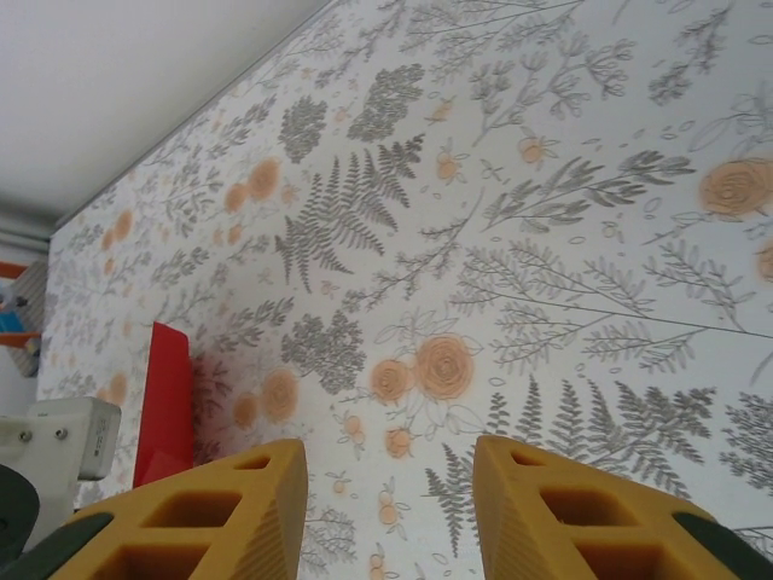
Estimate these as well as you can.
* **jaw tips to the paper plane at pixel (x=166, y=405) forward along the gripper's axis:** 22.9cm
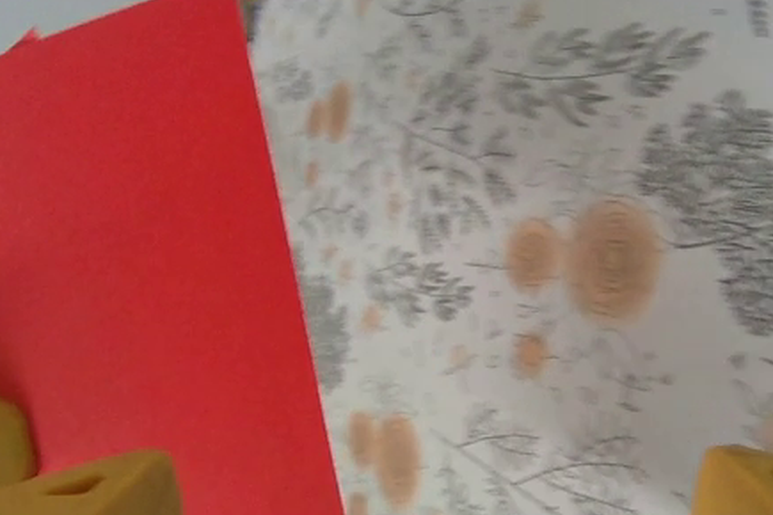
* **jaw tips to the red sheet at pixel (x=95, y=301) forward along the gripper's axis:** 4.9cm
